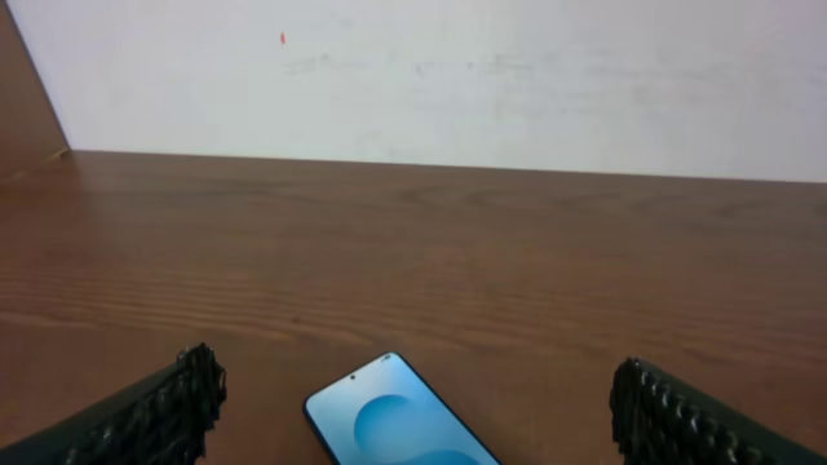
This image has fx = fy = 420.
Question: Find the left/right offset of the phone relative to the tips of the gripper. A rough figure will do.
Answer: Looks like 2 cm left.

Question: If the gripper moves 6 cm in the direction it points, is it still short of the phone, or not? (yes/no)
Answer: yes

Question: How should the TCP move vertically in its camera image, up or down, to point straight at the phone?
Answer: Down from the camera's view.

